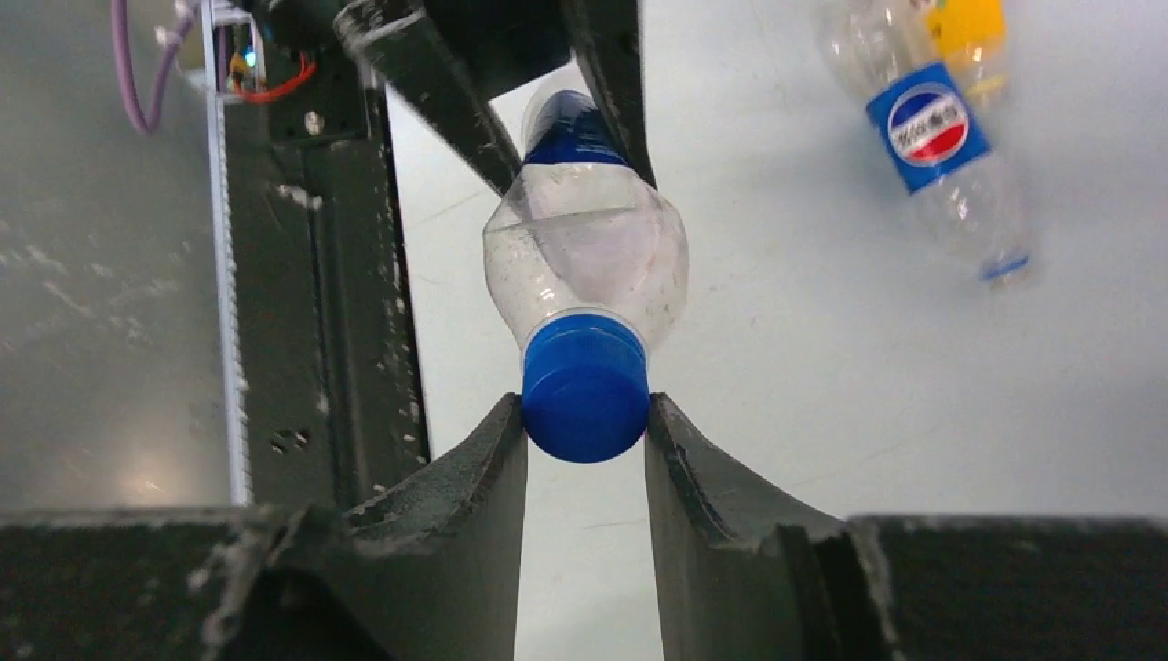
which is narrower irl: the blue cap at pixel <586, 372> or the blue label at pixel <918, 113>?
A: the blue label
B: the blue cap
B
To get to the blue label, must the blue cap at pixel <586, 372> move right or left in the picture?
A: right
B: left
A
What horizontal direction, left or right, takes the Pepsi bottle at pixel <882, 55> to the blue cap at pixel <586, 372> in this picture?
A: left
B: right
A
